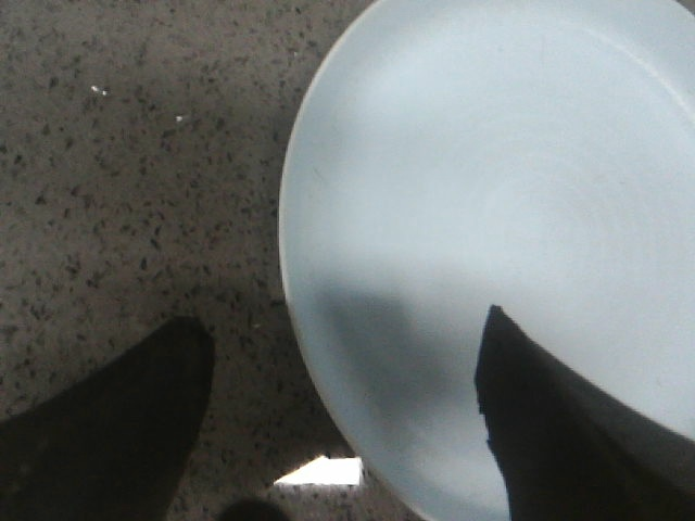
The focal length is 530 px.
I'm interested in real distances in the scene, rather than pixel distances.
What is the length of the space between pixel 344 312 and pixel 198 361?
65mm

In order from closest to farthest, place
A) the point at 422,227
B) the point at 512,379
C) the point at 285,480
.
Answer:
the point at 512,379
the point at 285,480
the point at 422,227

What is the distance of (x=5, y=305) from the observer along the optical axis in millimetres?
146

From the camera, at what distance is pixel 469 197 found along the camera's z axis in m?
0.181

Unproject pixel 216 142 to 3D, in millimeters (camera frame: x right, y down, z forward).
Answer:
(-41, -29, 166)

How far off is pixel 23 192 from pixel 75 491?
0.356 feet

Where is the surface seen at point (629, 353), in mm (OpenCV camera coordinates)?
(98, 41, 187)

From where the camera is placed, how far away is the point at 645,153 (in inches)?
7.80

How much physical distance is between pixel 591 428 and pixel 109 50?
0.161 m

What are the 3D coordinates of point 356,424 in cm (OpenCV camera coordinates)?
(0.2, 5.2, 14.6)

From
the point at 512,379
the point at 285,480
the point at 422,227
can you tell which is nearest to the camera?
the point at 512,379

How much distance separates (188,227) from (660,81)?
0.575 ft

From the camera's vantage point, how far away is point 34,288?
14.8 centimetres

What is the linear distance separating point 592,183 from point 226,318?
13.5 cm

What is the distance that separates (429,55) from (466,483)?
5.34 inches

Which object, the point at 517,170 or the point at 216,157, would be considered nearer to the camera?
the point at 216,157

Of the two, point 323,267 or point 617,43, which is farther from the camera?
point 617,43

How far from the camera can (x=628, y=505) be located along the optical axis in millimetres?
68

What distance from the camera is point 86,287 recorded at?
0.496ft

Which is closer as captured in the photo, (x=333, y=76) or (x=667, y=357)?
(x=333, y=76)

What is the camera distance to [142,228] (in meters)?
0.157

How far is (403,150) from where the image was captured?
177mm

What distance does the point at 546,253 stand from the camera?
0.185 metres
